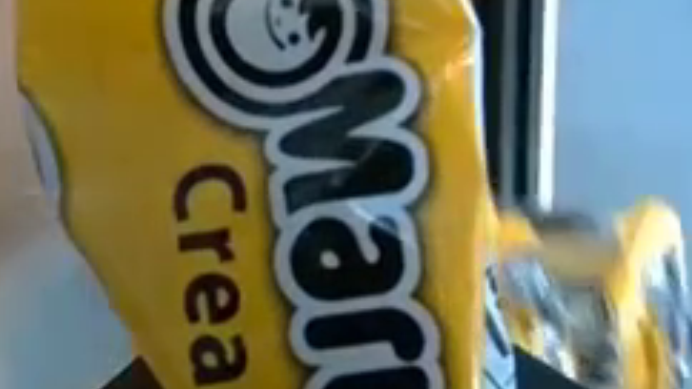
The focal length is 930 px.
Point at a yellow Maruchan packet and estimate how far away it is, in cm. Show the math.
Position in the image: (253, 67)
Opposite edges: (76, 238), (485, 193)
Size in the image = sqrt((485 - 76)^2 + (238 - 193)^2) = 411 px
Physical size: about 3.1 cm
Distance from the camera = focal length * physical size / size in the image = 930 * 3.1 / 411 = 7.0 cm
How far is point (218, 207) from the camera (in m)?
0.07
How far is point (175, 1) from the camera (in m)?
0.07
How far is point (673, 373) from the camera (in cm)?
25.9
